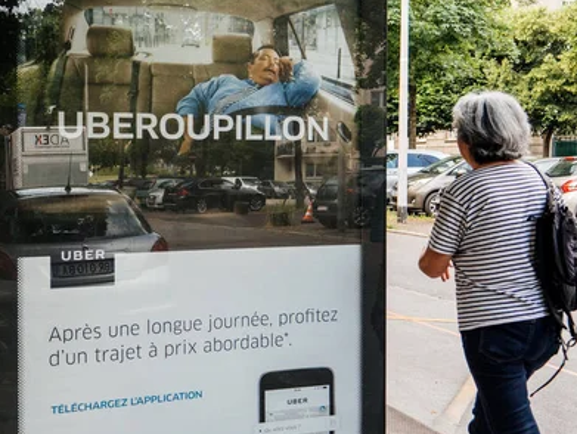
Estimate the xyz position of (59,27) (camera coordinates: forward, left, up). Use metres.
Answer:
(2.85, 0.75, 0.62)

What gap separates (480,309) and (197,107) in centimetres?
131

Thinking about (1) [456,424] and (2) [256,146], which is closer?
(2) [256,146]

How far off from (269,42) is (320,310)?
1.01 metres

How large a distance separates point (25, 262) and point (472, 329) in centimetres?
166

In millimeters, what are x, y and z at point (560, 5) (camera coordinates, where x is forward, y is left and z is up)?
(49583, -15519, 12102)

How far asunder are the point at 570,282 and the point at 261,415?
1.25m

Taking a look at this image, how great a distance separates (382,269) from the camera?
3371 mm

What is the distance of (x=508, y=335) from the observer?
3285mm

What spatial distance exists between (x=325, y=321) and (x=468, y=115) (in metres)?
0.98

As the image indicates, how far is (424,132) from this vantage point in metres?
43.1

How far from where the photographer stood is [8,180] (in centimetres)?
281

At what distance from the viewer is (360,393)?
3.40 metres

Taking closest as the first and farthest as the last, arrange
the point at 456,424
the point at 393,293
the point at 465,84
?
the point at 456,424
the point at 393,293
the point at 465,84

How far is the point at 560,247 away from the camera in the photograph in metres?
3.29

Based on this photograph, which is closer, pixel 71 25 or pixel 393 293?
pixel 71 25

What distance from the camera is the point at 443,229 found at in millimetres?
3375

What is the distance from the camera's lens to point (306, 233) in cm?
323

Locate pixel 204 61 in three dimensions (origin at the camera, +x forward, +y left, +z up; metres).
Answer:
(3.05, 0.30, 0.55)

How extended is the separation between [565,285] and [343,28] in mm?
1269

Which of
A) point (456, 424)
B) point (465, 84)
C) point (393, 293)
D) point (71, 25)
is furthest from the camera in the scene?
point (465, 84)

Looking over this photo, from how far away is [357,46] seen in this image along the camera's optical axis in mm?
3259

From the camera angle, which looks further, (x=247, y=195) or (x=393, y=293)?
(x=393, y=293)
